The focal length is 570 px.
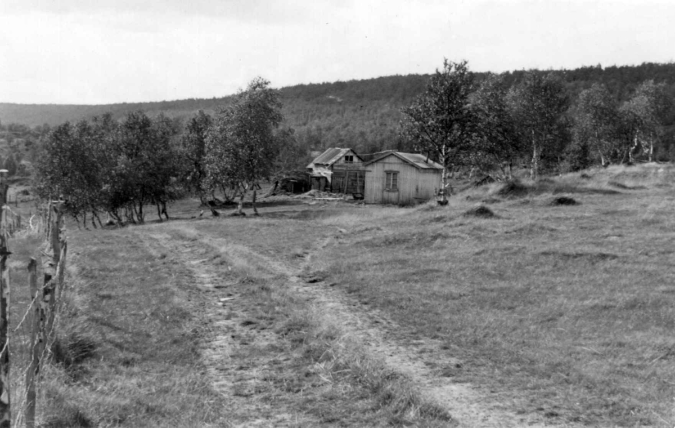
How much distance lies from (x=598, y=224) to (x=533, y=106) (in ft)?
98.5

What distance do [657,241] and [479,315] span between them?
11.2 metres

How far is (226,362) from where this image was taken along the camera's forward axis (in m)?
11.1

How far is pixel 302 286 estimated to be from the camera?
676 inches

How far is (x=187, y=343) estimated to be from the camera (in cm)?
1209

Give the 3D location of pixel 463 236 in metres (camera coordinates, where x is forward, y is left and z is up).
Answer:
(24.20, -5.41, -0.98)

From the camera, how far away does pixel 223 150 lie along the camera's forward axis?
50.8 m

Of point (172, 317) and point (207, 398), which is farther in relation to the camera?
point (172, 317)

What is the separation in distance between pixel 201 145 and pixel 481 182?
34067mm

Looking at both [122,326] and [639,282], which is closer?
[122,326]

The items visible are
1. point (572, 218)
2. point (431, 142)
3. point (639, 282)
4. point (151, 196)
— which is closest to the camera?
point (639, 282)

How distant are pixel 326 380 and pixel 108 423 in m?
3.69

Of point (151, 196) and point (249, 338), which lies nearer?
point (249, 338)

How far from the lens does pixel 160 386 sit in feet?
31.6

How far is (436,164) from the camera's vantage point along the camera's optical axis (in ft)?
206

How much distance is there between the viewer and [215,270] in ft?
64.6

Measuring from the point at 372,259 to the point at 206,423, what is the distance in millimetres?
12965

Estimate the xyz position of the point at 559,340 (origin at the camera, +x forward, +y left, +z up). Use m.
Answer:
(12.02, -4.72, -2.68)

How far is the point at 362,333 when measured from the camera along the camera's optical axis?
12.5 m

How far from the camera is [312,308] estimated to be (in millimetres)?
14609

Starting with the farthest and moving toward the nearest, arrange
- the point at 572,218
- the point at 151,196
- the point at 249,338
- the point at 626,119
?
the point at 626,119
the point at 151,196
the point at 572,218
the point at 249,338

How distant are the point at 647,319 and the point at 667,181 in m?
36.1

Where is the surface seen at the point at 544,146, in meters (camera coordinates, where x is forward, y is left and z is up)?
(56.69, -20.78, 6.74)
